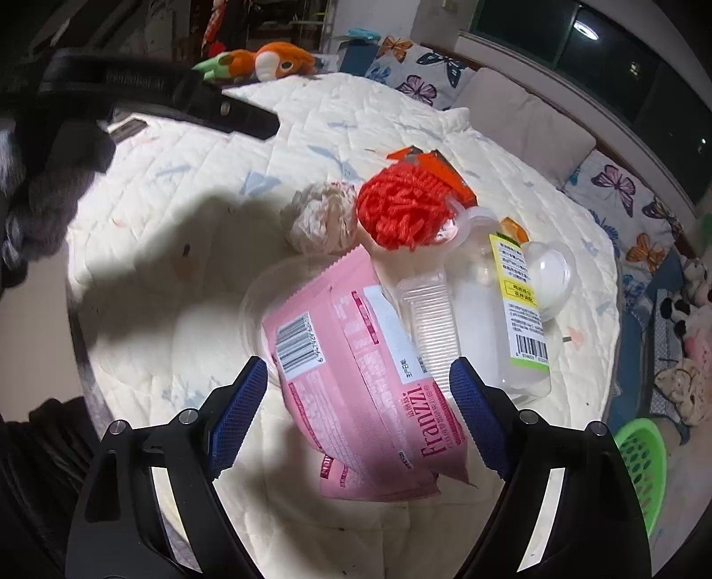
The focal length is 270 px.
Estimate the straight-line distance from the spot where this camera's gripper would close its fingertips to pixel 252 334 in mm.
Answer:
74

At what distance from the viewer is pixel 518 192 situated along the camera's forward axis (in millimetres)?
339

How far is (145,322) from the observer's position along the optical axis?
0.481 ft

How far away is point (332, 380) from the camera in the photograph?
0.112m

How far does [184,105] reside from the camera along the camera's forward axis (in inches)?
2.83

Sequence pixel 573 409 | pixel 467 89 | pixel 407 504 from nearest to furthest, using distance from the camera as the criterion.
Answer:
1. pixel 407 504
2. pixel 573 409
3. pixel 467 89

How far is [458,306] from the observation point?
13.8 centimetres

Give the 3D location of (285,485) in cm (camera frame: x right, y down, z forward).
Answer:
(-3.8, 10.5, 11.4)

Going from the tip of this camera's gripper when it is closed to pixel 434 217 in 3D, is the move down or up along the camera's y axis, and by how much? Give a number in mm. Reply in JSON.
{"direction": "up", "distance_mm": 76}

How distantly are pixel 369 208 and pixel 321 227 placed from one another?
36 millimetres

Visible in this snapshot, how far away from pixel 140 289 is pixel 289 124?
0.301m

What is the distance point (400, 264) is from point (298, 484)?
16.7 cm

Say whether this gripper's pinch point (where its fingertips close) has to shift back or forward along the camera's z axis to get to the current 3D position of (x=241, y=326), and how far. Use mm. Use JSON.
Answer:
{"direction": "forward", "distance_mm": 33}

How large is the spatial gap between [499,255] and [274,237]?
0.166 metres

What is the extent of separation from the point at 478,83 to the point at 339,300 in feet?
4.049

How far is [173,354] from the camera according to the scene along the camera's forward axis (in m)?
0.141

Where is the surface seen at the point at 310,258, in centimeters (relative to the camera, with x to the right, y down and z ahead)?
(-3.5, -2.1, 20.1)

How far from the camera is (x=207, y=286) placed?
0.567ft

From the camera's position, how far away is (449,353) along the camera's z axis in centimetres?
12.5

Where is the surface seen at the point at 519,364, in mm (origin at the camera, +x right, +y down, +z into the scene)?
(81, 38, 116)

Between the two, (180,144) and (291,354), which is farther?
(180,144)

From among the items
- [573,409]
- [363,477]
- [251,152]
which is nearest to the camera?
[363,477]

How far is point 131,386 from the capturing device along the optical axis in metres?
0.121

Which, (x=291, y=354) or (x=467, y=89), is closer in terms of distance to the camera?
(x=291, y=354)

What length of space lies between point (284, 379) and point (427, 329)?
7.4 centimetres

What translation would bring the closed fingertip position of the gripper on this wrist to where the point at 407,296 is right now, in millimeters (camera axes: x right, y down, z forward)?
(27, -31, 23)

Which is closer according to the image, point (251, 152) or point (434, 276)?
point (434, 276)
